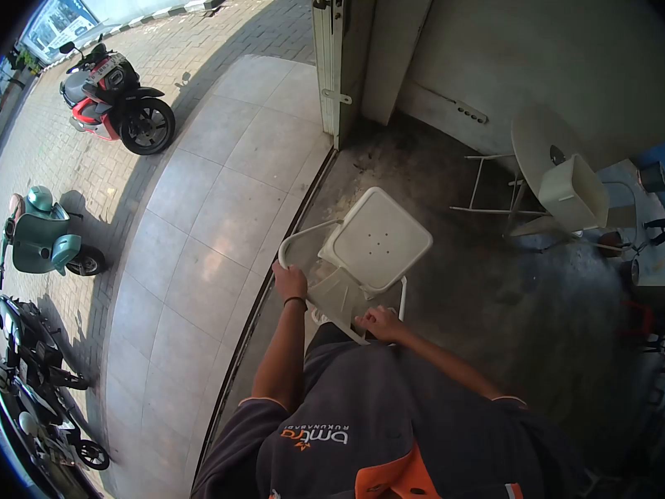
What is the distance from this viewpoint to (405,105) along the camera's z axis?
1.432 m

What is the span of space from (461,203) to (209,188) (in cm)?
161.9

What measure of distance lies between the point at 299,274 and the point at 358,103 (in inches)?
47.72

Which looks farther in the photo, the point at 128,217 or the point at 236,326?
the point at 128,217

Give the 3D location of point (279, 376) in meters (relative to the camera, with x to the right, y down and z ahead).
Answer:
(-0.096, 0.225, 0.411)

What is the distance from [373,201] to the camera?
1018 mm

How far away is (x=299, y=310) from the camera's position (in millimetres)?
530

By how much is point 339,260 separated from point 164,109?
1755mm

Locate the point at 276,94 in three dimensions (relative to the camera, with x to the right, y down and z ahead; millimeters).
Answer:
(-409, -1101, 1561)

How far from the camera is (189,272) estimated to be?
1475mm

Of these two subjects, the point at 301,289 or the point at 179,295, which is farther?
the point at 179,295

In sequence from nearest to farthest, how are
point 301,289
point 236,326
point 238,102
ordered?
point 301,289 < point 236,326 < point 238,102

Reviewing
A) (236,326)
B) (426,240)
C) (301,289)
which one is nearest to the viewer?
(301,289)

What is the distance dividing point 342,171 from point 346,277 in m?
0.767

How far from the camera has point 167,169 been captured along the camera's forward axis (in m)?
1.544

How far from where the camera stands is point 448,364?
1.312ft

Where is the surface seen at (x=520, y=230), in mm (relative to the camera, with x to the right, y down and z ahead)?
(1171, -123, 1296)

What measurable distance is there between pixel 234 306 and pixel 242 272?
21.2 cm

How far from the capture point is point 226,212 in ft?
4.922

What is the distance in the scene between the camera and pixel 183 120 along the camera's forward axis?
1631 mm

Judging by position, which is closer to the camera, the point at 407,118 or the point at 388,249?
the point at 388,249

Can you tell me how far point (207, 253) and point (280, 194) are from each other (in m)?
0.582

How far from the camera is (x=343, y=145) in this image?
147.8cm
